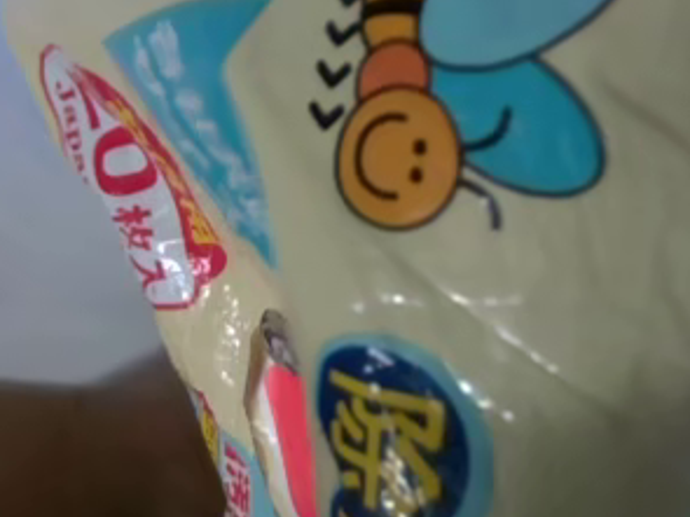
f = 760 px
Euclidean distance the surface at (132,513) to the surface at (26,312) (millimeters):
213
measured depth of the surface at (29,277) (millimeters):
658
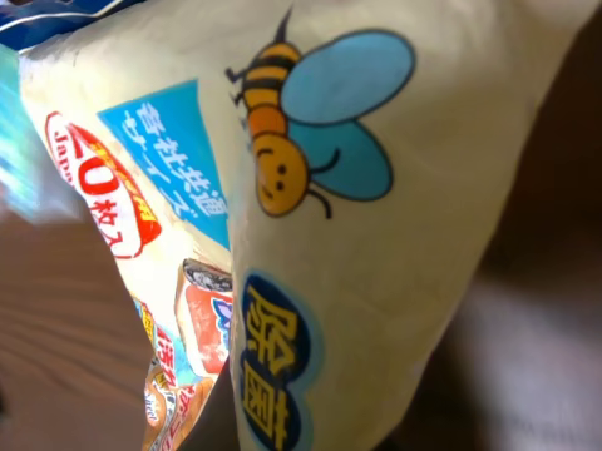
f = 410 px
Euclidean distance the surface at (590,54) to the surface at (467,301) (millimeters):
60
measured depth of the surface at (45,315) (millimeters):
224
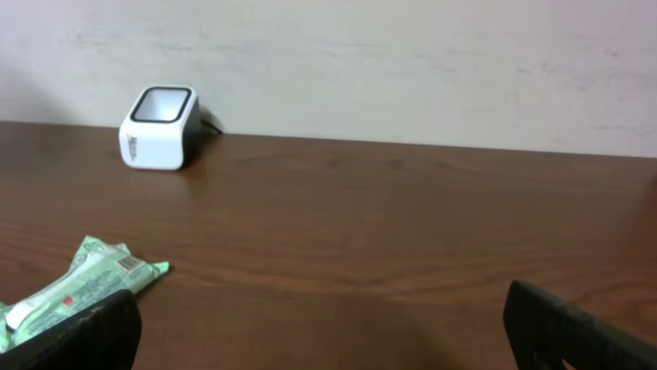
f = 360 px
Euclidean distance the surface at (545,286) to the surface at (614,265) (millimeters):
91
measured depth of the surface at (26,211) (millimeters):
394
